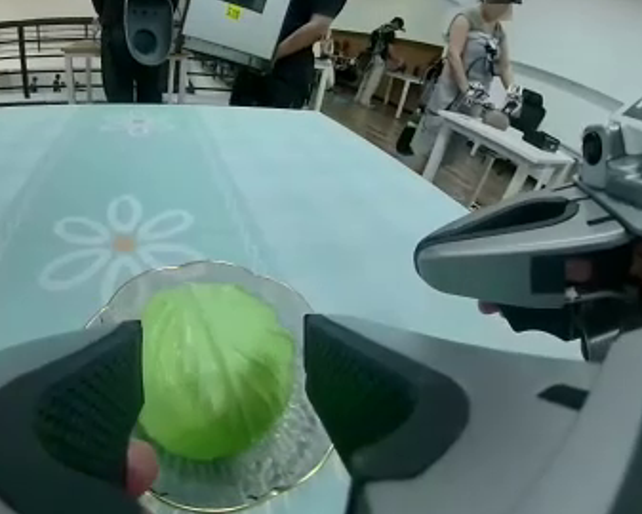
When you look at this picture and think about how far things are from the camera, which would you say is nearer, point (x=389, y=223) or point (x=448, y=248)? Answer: point (x=448, y=248)
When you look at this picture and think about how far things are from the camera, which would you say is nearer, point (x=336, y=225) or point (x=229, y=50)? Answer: point (x=336, y=225)
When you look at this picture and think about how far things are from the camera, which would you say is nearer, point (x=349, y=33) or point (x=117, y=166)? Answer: point (x=117, y=166)
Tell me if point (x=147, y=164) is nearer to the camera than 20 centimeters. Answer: no
